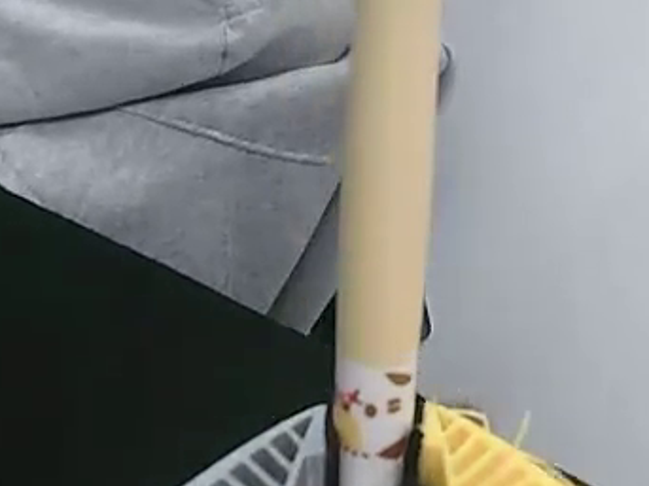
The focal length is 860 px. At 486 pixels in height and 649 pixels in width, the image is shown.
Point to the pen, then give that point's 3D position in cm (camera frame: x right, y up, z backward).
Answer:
(390, 93), at (0.9, 2.0, -11.3)

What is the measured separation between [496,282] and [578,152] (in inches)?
7.49

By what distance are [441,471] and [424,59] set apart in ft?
0.180

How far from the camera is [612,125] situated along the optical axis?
3.151 ft

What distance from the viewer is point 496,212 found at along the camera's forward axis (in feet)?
3.559

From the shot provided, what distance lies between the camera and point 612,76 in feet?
3.201

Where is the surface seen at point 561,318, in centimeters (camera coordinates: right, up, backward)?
(26.7, -8.6, -95.9)

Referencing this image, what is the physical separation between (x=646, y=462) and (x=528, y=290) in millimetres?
256

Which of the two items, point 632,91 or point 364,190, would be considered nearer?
point 364,190

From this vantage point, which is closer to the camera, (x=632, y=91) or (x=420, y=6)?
(x=420, y=6)

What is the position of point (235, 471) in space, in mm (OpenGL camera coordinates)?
(-11, -28, -109)

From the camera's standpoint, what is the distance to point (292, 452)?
116mm

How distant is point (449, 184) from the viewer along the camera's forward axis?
1.180m

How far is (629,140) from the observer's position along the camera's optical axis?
934mm

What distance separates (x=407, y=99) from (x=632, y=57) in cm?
93.0

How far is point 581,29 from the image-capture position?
3.384 feet

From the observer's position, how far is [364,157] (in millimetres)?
116
